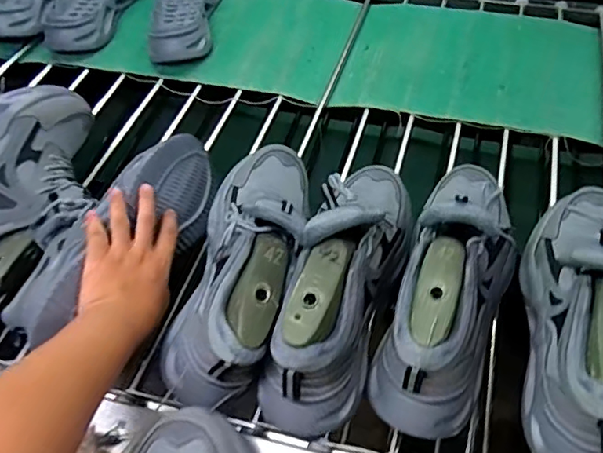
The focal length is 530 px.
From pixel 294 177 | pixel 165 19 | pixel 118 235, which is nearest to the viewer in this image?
pixel 118 235

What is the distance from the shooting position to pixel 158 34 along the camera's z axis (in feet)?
2.84

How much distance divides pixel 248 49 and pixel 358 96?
22.4 centimetres

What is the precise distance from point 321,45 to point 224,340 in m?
0.58

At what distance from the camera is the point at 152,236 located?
590 millimetres

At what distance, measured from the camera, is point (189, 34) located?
870 millimetres

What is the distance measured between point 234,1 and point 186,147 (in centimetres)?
43.6

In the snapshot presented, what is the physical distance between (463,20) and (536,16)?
0.13m

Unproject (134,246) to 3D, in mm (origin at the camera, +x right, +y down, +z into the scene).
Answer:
(-169, 18, 572)

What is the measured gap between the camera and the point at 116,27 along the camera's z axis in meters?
0.96

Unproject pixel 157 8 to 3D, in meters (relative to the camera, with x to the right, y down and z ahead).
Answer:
(-0.248, -0.382, 0.928)

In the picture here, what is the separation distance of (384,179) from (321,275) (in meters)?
0.19

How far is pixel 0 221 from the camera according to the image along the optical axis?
680 millimetres

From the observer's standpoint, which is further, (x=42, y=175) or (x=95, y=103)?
(x=95, y=103)

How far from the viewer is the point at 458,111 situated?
76.1 cm

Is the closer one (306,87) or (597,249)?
(597,249)

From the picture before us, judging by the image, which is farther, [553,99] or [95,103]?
[95,103]

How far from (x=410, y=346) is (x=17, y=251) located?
0.48 m

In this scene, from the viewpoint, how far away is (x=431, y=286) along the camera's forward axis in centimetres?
46.5

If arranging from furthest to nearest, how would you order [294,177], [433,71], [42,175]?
1. [433,71]
2. [42,175]
3. [294,177]

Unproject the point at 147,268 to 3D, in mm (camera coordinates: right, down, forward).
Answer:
(-154, 41, 568)

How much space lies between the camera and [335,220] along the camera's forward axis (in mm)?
473

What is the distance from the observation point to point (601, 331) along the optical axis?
419 mm
